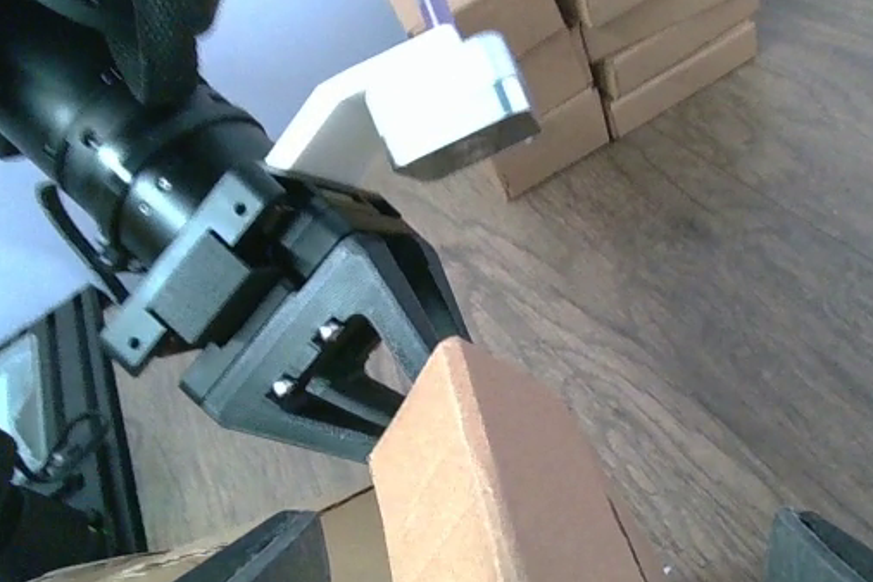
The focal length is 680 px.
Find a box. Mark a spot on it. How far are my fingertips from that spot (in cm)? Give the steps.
Where the fingertips would meet: at (546, 550), depth ≈ 9.5 cm
Box: at (735, 49), depth ≈ 52.3 cm
Forward = object depth - fingertip depth = 52.3 - 9.5 = 42.8 cm
Right of the fingertips ≈ 15.5 cm
Down from the fingertips ≈ -23.6 cm
Total distance = √(forward² + right² + down²) = √(42.8² + 15.5² + (-23.6)²) = 51.3 cm
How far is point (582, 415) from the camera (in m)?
0.402
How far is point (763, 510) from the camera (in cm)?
33.8
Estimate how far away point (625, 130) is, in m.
0.531
